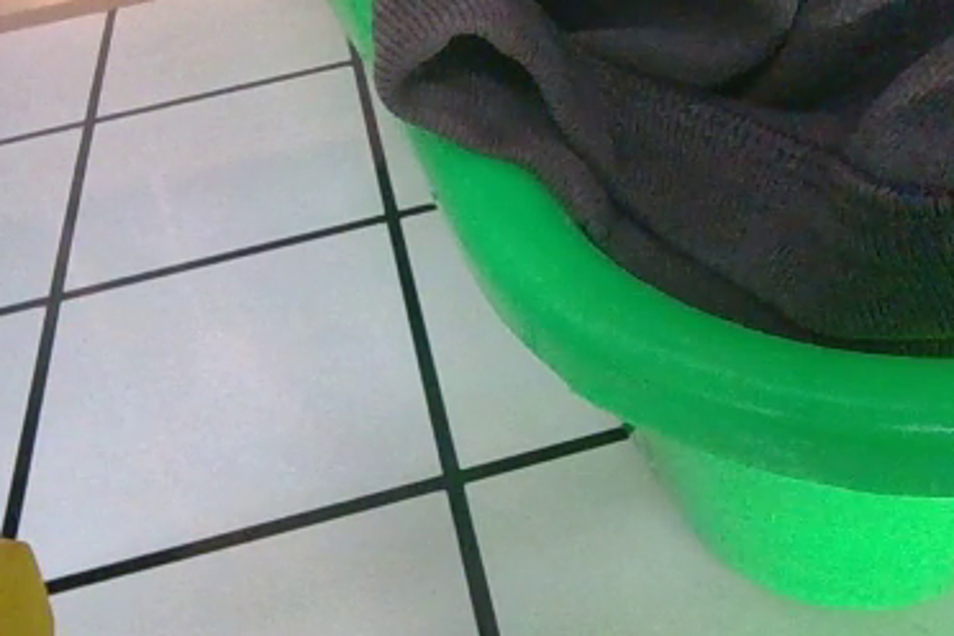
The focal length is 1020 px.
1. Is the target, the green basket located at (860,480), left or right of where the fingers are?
Right.
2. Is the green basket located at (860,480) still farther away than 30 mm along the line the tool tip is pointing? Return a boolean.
False
